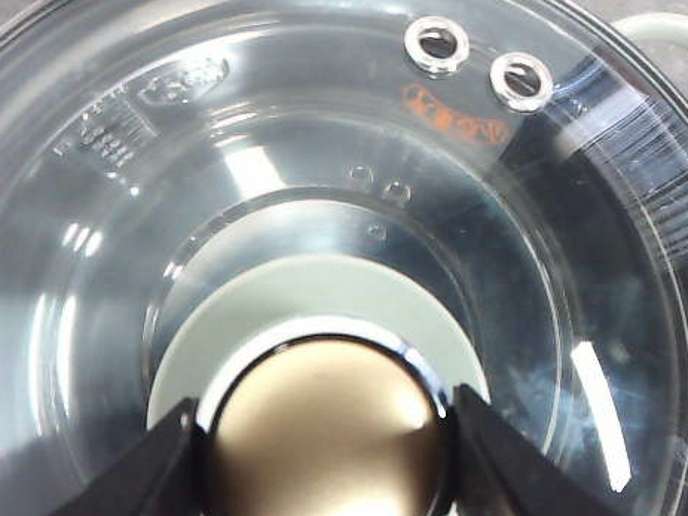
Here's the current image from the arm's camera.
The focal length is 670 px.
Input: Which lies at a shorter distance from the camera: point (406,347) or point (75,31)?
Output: point (406,347)
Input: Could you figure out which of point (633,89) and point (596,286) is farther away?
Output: point (596,286)
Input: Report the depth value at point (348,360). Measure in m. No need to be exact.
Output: 0.10 m
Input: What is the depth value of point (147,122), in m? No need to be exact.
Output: 0.19 m
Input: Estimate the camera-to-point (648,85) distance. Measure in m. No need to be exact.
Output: 0.18 m
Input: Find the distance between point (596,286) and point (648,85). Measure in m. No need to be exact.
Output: 0.06 m
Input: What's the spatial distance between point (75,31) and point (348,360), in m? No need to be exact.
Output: 0.13 m
